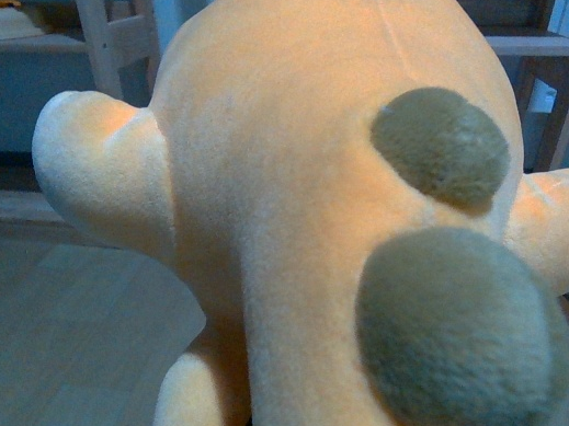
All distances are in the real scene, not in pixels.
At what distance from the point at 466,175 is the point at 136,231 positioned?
0.084 metres

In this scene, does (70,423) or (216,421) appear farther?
(70,423)

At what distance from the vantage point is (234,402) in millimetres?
104

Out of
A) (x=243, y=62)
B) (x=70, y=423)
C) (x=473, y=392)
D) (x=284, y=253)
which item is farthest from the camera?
(x=70, y=423)

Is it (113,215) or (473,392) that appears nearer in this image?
(473,392)

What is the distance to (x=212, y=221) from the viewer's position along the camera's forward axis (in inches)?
3.62

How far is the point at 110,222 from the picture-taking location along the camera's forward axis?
0.113 meters

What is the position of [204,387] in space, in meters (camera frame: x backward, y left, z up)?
(-0.107, 0.020, -0.044)

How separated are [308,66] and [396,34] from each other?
0.025 m

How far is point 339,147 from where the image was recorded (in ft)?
0.207

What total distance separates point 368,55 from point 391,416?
0.065m

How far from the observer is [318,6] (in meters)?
0.102

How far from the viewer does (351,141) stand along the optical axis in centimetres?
6.2

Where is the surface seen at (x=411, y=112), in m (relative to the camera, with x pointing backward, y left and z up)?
(-0.061, -0.018, 0.014)

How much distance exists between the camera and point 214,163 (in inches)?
3.60

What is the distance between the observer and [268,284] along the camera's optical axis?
6.3 cm

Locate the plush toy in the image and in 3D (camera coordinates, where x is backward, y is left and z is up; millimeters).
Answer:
(300, 241), at (-61, -2, -4)
